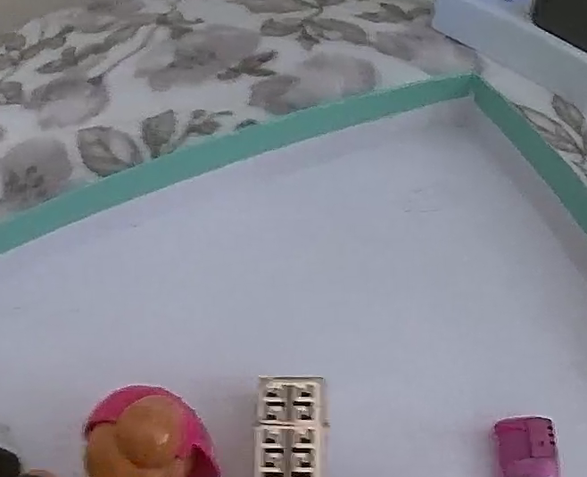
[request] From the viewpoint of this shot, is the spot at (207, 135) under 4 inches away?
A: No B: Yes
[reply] A: No
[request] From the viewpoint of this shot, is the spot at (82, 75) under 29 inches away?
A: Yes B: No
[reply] A: Yes
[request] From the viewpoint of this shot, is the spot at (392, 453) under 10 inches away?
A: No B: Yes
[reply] B: Yes
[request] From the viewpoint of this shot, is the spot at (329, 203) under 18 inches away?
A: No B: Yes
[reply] B: Yes
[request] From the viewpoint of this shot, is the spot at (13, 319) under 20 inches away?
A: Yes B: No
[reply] A: Yes
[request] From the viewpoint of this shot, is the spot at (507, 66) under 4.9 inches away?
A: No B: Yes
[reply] A: No
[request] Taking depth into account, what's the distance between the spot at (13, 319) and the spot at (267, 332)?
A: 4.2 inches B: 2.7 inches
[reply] A: 4.2 inches
